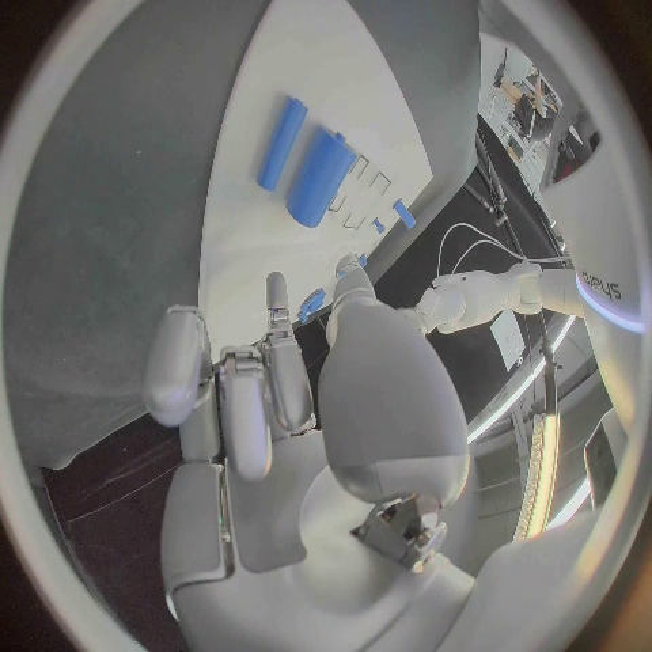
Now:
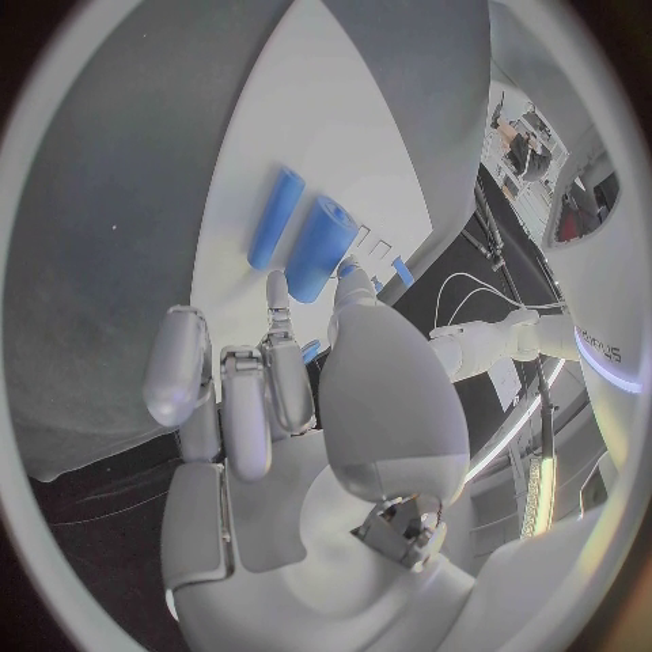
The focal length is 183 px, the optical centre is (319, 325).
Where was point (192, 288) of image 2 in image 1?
[205, 214]
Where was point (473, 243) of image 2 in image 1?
[476, 197]
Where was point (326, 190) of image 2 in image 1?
[327, 121]
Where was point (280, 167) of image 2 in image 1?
[286, 96]
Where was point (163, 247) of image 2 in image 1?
[180, 172]
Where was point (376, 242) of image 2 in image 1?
[376, 174]
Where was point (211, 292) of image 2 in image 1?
[222, 219]
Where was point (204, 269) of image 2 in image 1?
[217, 193]
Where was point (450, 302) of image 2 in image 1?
[453, 251]
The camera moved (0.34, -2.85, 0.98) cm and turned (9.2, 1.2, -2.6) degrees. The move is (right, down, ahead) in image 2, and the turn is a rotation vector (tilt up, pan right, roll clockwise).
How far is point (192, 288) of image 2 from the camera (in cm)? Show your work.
Match in image 1: (205, 214)
Lens distortion: too large to triangulate
Depth by eye: about 10.0 cm
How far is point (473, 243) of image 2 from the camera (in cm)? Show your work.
Match in image 1: (476, 197)
Lens distortion: too large to triangulate
Depth by eye: about 57.3 cm
